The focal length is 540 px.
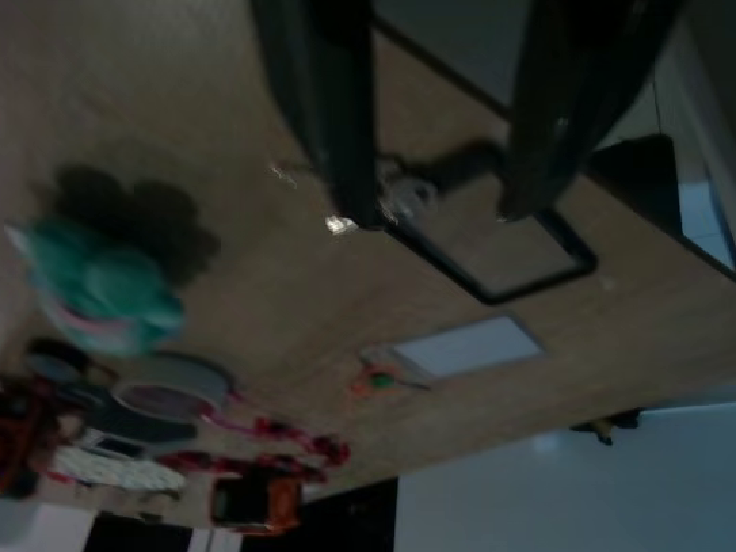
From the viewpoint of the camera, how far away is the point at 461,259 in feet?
0.955

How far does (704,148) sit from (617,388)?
9.85 inches

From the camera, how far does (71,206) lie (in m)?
0.284

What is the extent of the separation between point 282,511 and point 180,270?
439mm

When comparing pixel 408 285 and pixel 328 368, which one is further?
pixel 328 368

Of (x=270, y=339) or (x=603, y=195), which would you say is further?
(x=270, y=339)

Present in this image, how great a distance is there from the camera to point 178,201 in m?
0.273

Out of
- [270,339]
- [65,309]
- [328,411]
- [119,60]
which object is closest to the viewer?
[119,60]

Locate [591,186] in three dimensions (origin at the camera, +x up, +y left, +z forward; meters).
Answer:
(0.041, -0.101, 0.240)

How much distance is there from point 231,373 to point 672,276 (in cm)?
33.1

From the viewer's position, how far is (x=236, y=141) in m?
0.237

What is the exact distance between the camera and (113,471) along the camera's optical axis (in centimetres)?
73.4

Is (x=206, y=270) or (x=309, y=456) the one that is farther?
(x=309, y=456)

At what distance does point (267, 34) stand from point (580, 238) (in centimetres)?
23.1

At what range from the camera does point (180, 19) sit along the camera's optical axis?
19.3 centimetres

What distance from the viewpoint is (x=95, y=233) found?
0.270 m

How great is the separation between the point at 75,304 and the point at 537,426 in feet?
1.311

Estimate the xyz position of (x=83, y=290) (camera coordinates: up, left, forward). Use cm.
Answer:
(-0.7, 13.8, 26.7)

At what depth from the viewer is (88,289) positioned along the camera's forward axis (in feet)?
0.870

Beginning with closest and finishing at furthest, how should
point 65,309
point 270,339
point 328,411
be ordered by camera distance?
point 65,309 → point 270,339 → point 328,411

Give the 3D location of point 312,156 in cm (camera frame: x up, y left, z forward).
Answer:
(1.7, 0.8, 8.0)

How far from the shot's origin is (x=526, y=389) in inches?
16.70

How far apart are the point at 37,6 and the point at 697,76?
531 mm
